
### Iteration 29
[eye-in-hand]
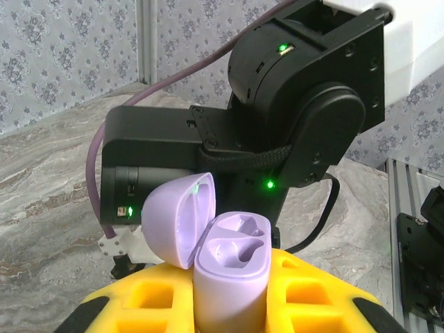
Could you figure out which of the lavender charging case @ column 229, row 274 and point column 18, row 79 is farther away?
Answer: Point column 18, row 79
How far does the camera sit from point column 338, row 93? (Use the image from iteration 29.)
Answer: 12.1 centimetres

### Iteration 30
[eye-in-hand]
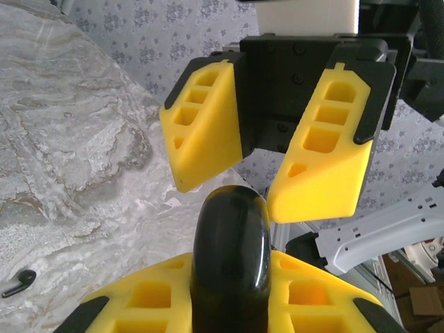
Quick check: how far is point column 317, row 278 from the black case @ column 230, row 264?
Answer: 2.5 centimetres
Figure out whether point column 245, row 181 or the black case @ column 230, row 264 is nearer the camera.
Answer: The black case @ column 230, row 264
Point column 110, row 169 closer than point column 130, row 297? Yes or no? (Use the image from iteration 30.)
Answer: No
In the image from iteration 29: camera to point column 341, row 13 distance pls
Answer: 13.8 centimetres
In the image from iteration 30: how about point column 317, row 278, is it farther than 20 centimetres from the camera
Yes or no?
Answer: No
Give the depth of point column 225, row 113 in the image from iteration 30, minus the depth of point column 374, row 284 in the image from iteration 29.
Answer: -24.9 centimetres
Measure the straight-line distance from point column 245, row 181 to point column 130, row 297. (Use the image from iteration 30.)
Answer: 66.0 centimetres
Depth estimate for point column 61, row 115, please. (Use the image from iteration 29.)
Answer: 59.9 centimetres
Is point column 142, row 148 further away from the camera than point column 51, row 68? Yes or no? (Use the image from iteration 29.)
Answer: No
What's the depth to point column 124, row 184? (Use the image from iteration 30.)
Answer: 45.3 centimetres
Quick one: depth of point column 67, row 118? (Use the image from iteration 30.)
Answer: 45.5 centimetres
